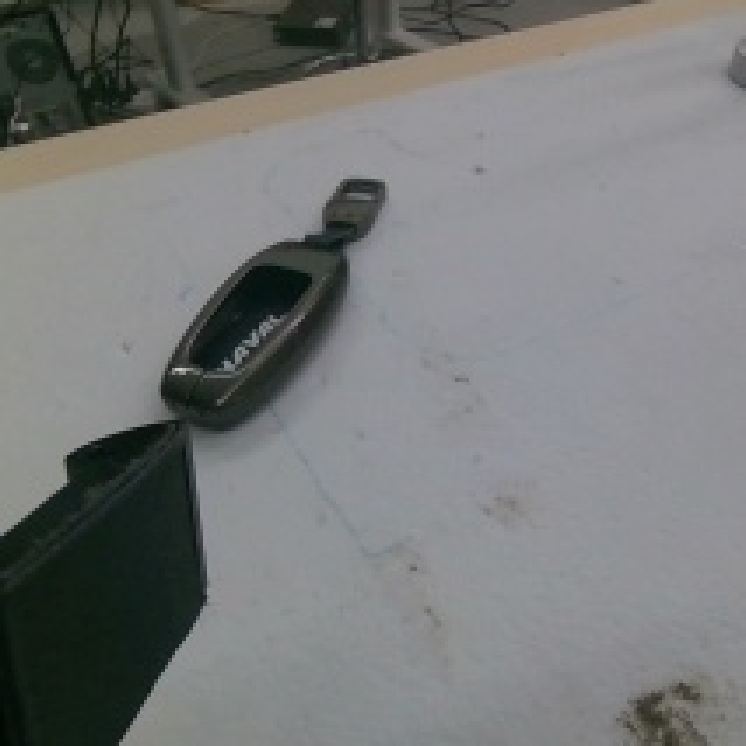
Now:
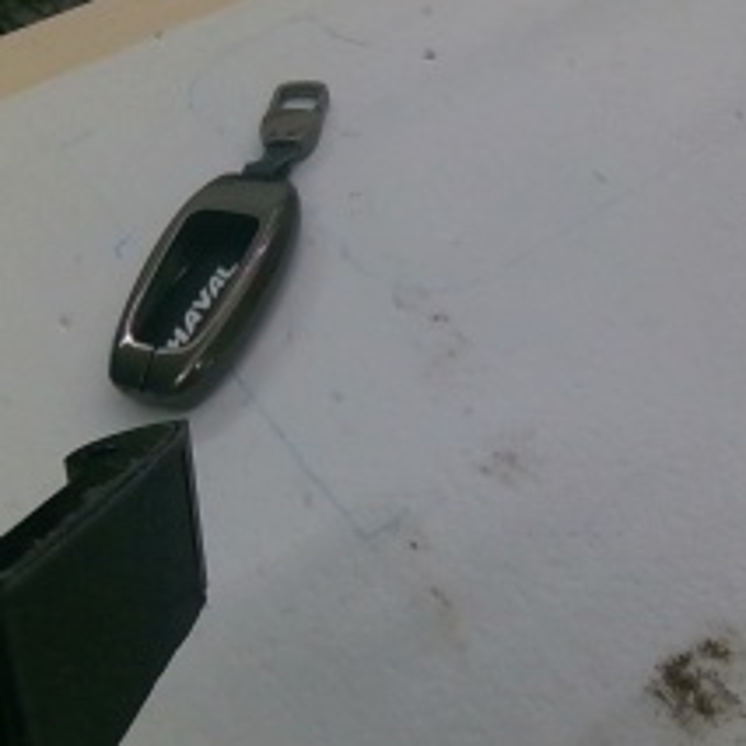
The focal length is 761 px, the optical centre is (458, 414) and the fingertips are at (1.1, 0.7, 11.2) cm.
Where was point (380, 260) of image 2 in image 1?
[413, 327]
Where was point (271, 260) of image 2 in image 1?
[316, 316]
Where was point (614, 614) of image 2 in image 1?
[594, 649]
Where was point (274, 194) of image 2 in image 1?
[327, 261]
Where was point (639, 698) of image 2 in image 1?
[610, 728]
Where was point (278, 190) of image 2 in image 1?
[331, 258]
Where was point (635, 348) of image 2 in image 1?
[636, 423]
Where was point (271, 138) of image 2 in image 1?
[331, 218]
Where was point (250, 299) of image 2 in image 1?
[294, 343]
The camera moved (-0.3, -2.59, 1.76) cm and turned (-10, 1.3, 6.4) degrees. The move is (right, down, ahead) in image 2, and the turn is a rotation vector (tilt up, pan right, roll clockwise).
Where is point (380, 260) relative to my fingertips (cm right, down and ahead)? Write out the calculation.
Match in image 1: (413, 327)
Lens distortion: small
Corrected for the turn = (413, 327) rotated by (10, -1.3, -6.4) degrees = (376, 195)
Parallax in y = 195 − 260 = -65 px
Pixels from centre = 195 − 414 = -219 px
Depth = (focal length × move down − pixels from centre × move ahead) / parallax = (761 × (-2.59) − (-219) × 1.76) / (-65) = (-1970.99 − (-385.44)) / (-65) = -1585.55 / (-65) = 24.4 cm
Right of the camera = (x − centre x) × depth / focal length = (380 − 458) × 24.4 / 761 = -2.5 cm
Down from the camera = (y − centre y) × depth / focal length = (260 − 414) × 24.4 / 761 = -4.9 cm
From the fingertips = (right, down, depth) − fingertips = (-2.5, -4.9, 24.4) − (1.1, 0.7, 11.2) = (-3.6, -5.6, 13.2) cm
Between the fingers? no
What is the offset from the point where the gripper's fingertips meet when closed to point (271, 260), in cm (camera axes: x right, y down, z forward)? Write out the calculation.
Match in image 1: (316, 316)
Lens distortion: small
Corrected for the turn = (316, 316) rotated by (10, -1.3, -6.4) degrees = (274, 194)
Parallax in y = 194 − 260 = -66 px
Pixels from centre = 194 − 414 = -220 px
Depth = (focal length × move down − pixels from centre × move ahead) / parallax = (761 × (-2.59) − (-220) × 1.76) / (-66) = (-1970.99 − (-387.2)) / (-66) = -1583.79 / (-66) = 24.0 cm
Right of the camera = (x − centre x) × depth / focal length = (271 − 458) × 24.0 / 761 = -5.9 cm
Down from the camera = (y − centre y) × depth / focal length = (260 − 414) × 24.0 / 761 = -4.9 cm
From the fingertips = (right, down, depth) − fingertips = (-5.9, -4.9, 24.0) − (1.1, 0.7, 11.2) = (-7.0, -5.6, 12.8) cm
Between the fingers? no
